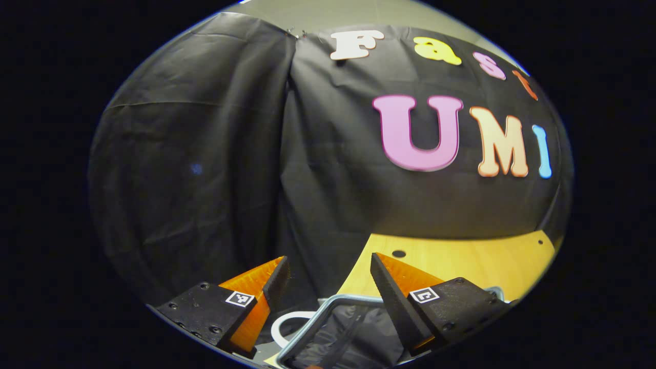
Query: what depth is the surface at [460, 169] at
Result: 438 mm
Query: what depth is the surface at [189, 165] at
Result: 329 mm
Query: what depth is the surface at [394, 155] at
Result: 538 mm
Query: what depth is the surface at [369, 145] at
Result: 568 mm
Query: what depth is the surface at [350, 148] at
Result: 601 mm
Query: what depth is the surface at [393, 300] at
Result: 71 mm
